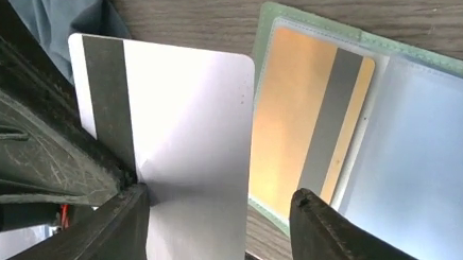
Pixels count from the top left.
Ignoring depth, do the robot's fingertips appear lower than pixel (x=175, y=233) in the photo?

no

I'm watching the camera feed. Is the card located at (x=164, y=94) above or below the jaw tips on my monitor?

above

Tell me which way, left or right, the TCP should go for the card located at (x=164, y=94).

left

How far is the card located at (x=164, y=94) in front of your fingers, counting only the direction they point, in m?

0.009

